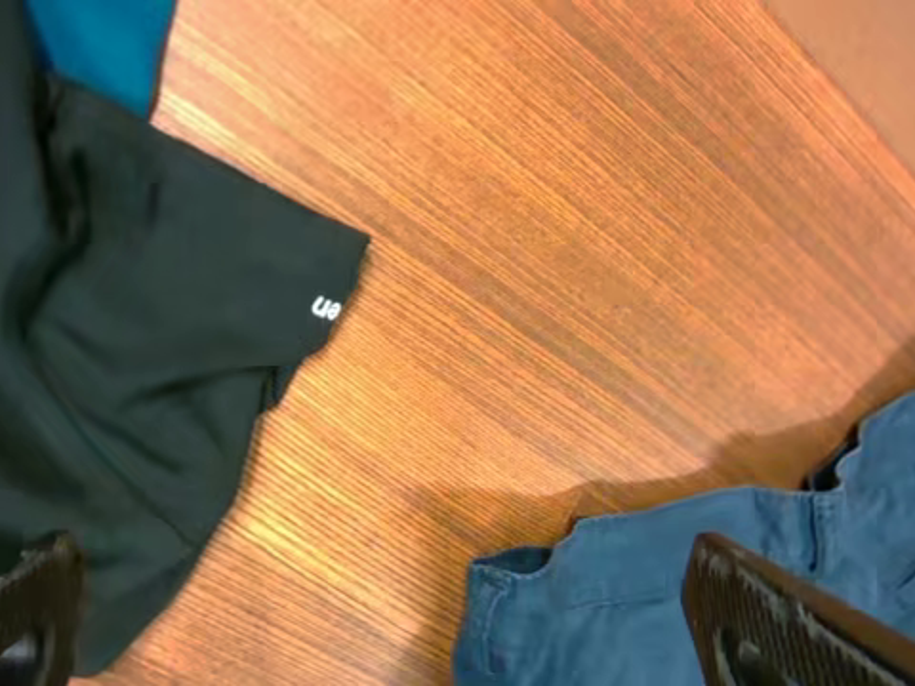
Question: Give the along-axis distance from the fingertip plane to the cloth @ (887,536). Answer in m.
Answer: 0.19

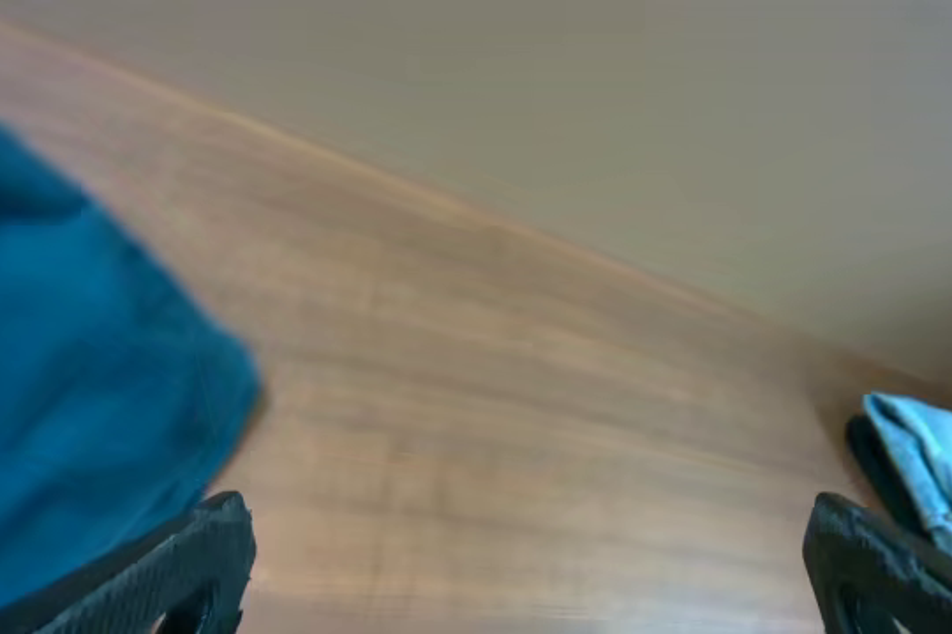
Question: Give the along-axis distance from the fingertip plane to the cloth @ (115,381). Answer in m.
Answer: 0.13

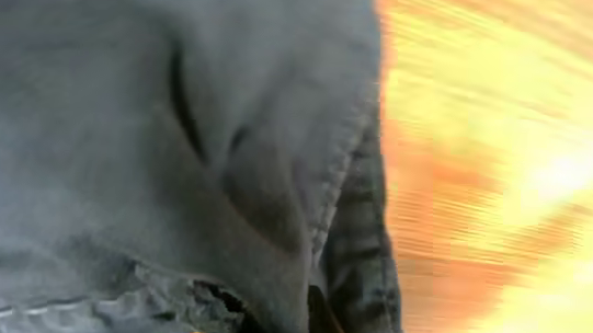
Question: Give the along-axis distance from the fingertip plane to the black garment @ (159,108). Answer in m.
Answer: 0.10

